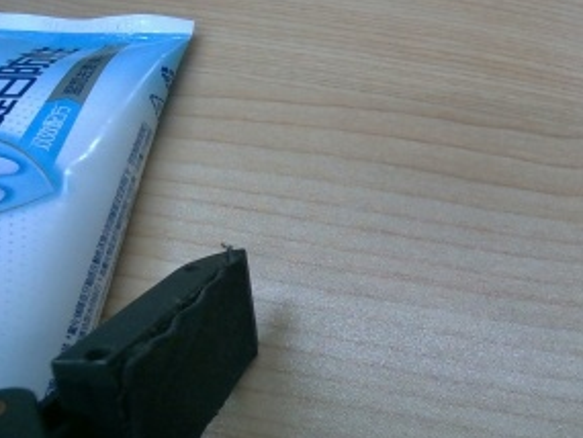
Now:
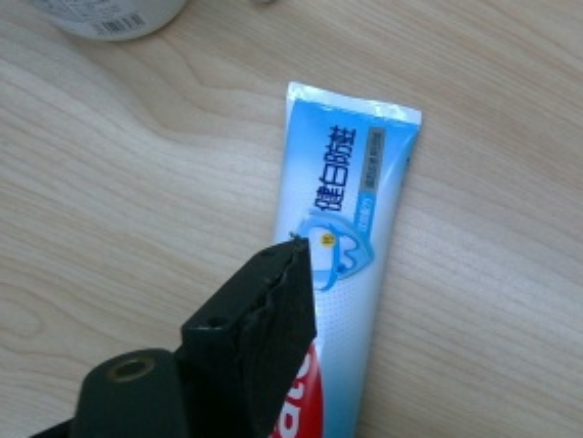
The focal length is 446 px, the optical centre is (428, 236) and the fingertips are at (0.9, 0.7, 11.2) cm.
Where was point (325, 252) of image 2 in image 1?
out of view
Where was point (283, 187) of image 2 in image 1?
out of view
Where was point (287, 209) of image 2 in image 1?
out of view
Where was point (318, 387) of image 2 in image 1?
out of view
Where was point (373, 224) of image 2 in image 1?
[70, 139]
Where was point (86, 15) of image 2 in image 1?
out of view
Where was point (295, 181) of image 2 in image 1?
out of view
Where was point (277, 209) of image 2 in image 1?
out of view
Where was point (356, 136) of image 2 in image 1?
[75, 53]
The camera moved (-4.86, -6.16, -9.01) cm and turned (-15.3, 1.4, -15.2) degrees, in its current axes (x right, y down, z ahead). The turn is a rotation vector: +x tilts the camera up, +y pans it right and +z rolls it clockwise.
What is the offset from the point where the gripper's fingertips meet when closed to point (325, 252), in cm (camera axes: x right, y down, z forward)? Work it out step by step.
Match in image 1: out of view, so can't triangulate
Depth by eye ≈ 16.5 cm
Right of the camera = (x - centre x) · depth / focal length = (325 - 428) · 16.5 / 446 = -3.8 cm
Down from the camera = (y - centre y) · depth / focal length = (252 - 236) · 16.5 / 446 = 0.6 cm
From the fingertips = (right, down, depth) - fingertips = (-3.8, 0.6, 16.5) - (0.9, 0.7, 11.2) = (-4.7, -0.1, 5.3) cm
If I closed now, would that point be between the fingertips? no
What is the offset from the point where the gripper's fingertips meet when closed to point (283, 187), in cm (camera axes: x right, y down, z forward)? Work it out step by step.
Match in image 1: out of view, so can't triangulate
Depth by eye ≈ 17.4 cm
Right of the camera = (x - centre x) · depth / focal length = (283 - 428) · 17.4 / 446 = -5.7 cm
Down from the camera = (y - centre y) · depth / focal length = (187 - 236) · 17.4 / 446 = -1.9 cm
From the fingertips = (right, down, depth) - fingertips = (-5.7, -1.9, 17.4) - (0.9, 0.7, 11.2) = (-6.6, -2.6, 6.2) cm
If I closed now, would that point be between the fingertips? no
